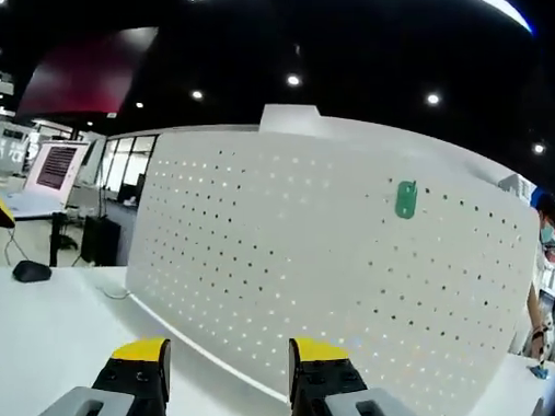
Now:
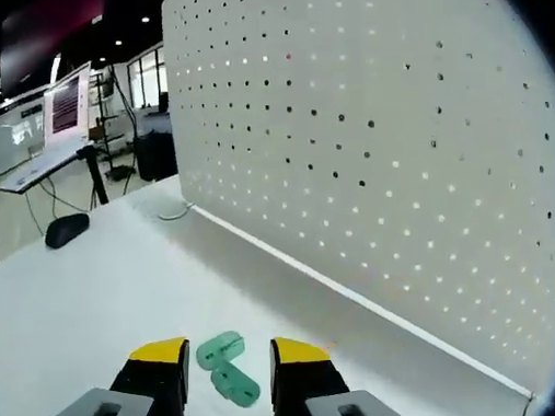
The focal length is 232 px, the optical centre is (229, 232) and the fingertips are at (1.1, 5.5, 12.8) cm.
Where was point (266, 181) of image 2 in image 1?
[196, 295]
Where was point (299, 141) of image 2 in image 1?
[229, 277]
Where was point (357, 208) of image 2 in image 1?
[266, 327]
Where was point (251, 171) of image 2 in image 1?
[186, 285]
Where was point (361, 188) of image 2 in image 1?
[272, 316]
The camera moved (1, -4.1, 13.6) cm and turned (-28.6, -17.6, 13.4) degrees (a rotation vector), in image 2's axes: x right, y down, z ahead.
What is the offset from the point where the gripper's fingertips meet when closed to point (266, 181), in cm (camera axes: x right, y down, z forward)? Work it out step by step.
Match in image 1: (196, 295)
Lens distortion: too large to triangulate
Estimated depth ≈ 24.9 cm
Right of the camera ≈ 4.1 cm
Down from the camera ≈ -5.7 cm
From the fingertips = (right, down, depth) - fingertips = (4.1, -5.7, 24.9) - (1.1, 5.5, 12.8) = (3.0, -11.2, 12.1) cm
Is that point where the fingertips would close? no
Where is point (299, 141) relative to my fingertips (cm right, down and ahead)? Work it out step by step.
Match in image 1: (229, 277)
Lens distortion: too large to triangulate
Estimated depth ≈ 19.5 cm
Right of the camera ≈ 6.5 cm
Down from the camera ≈ -8.4 cm
From the fingertips = (right, down, depth) - fingertips = (6.5, -8.4, 19.5) - (1.1, 5.5, 12.8) = (5.4, -13.9, 6.7) cm
Is that point where the fingertips would close? no
